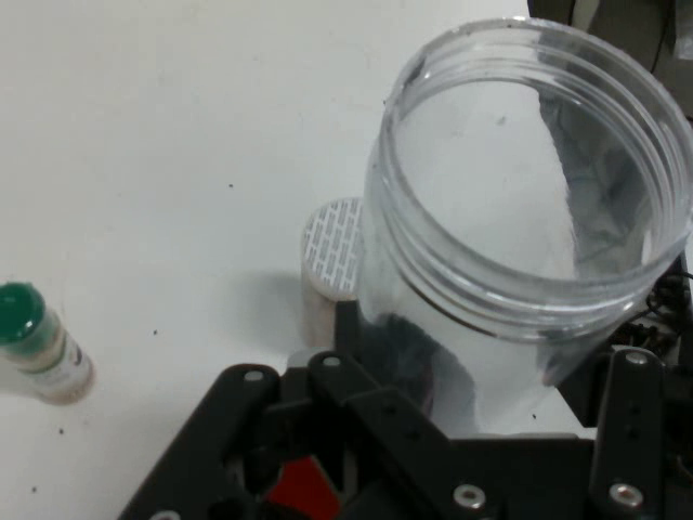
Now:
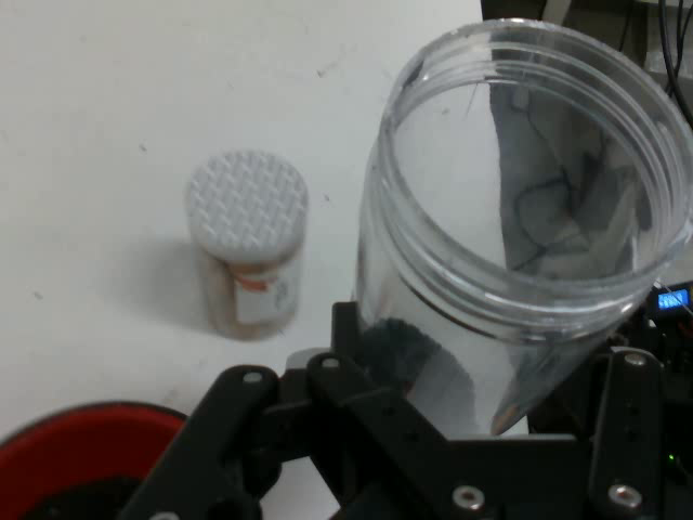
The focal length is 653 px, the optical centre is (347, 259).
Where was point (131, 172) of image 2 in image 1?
[223, 210]
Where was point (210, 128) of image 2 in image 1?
[289, 163]
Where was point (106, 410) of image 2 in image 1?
hidden
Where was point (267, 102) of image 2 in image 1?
[339, 135]
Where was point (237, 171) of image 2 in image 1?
[343, 219]
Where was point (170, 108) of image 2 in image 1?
[251, 147]
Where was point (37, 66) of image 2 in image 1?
[125, 113]
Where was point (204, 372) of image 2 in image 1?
hidden
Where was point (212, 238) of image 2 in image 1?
[329, 283]
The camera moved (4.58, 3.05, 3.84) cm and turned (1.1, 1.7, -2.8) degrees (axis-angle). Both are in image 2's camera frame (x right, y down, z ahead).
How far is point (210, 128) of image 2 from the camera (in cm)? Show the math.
Match in image 1: (289, 163)
Lens distortion: small
Corrected for the turn = (289, 163) rotated by (-1.1, -1.7, 2.8) degrees = (274, 172)
Disparity in x = 274 − 210 = 64 px
Pixels from centre = 274 − 347 = -73 px
Depth = (focal length × move right − pixels from centre × move ahead) / disparity = (653 × 4.58 − (-73) × 3.84) / 64 = (2990.74 − (-280.32)) / 64 = 3271.06 / 64 = 51.1 cm
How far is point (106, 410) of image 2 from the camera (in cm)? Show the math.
Match in image 1: hidden, so can't triangulate
Depth ≈ 33.7 cm
